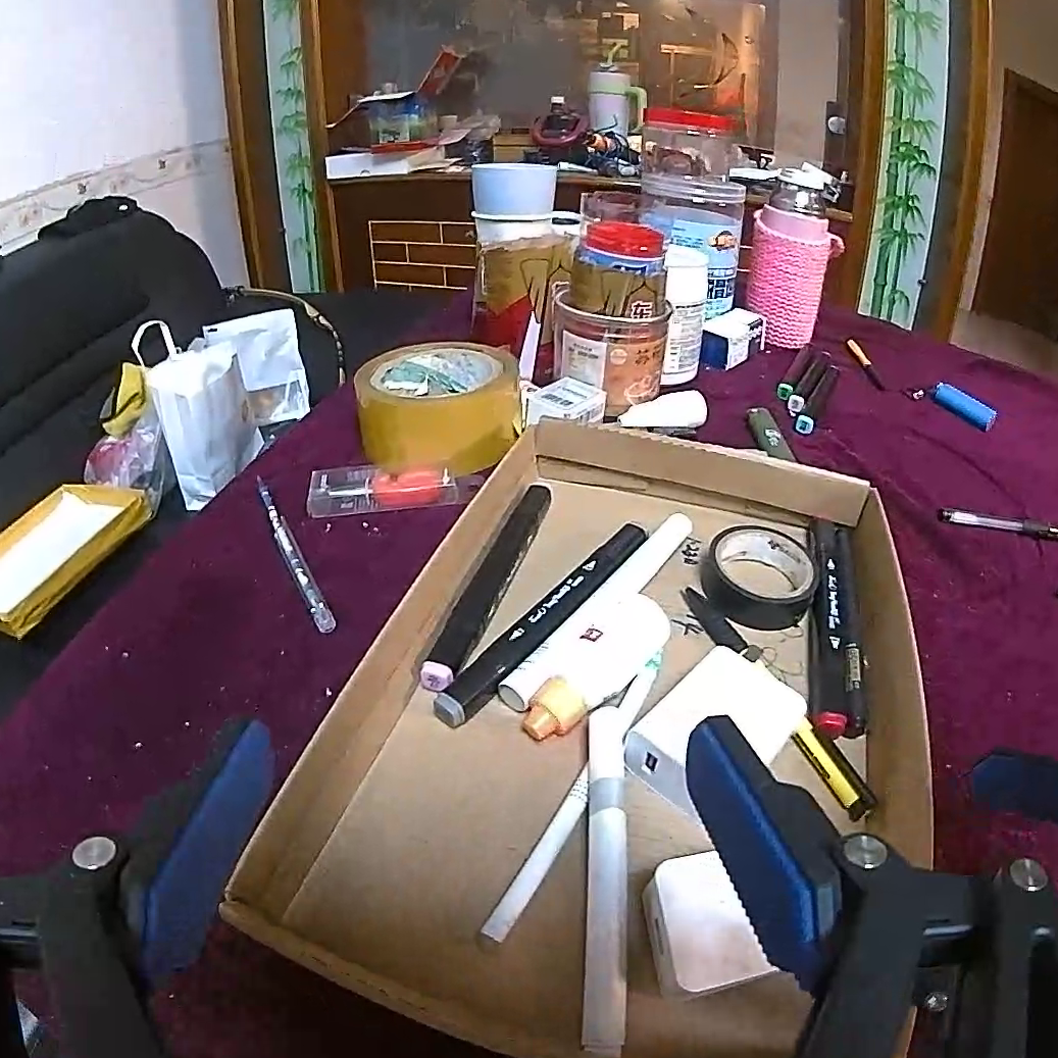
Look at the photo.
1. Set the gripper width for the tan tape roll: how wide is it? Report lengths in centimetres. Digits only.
10
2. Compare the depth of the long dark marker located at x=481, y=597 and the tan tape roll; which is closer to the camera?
long dark marker
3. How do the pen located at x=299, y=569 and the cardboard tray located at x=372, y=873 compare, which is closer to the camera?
cardboard tray
